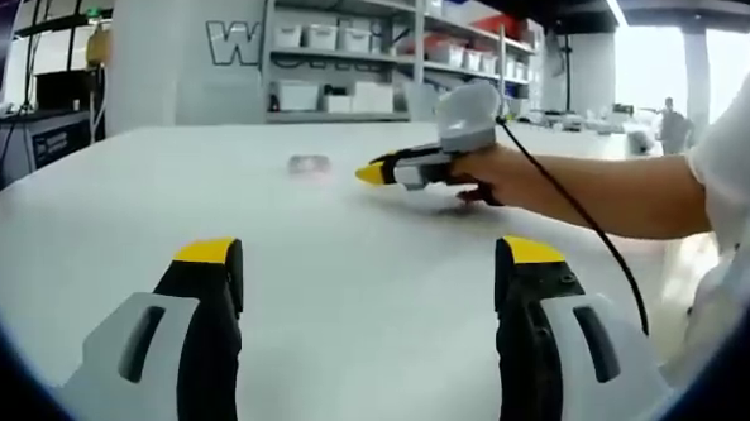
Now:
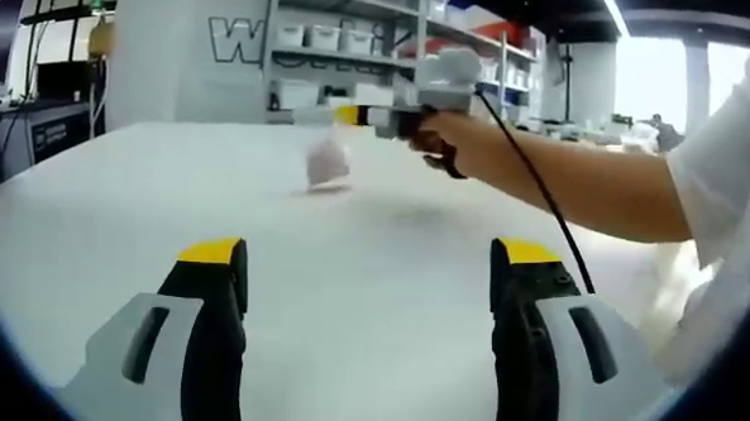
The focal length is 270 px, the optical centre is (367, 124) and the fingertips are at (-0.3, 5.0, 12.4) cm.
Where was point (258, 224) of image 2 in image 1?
[257, 225]
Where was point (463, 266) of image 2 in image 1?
[468, 264]
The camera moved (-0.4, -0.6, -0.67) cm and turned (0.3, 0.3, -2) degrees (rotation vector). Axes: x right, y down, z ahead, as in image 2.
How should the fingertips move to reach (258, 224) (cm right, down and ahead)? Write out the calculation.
In image 1: (257, 225)
Lens distortion: too large to triangulate
Depth ≈ 26.3 cm
Right of the camera ≈ -11.9 cm
Down from the camera ≈ 10.9 cm
Offset = (right, down, depth) − fingertips = (-11.9, 10.9, 26.3) − (-0.3, 5.0, 12.4) = (-11.6, 5.9, 13.9) cm
Is that point where the fingertips would close? no
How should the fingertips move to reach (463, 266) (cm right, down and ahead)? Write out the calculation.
In image 1: (468, 264)
Lens distortion: too large to triangulate
Depth ≈ 21.1 cm
Right of the camera ≈ 8.8 cm
Down from the camera ≈ 13.0 cm
Offset = (right, down, depth) − fingertips = (8.8, 13.0, 21.1) − (-0.3, 5.0, 12.4) = (9.1, 8.0, 8.7) cm
Is that point where the fingertips would close? no
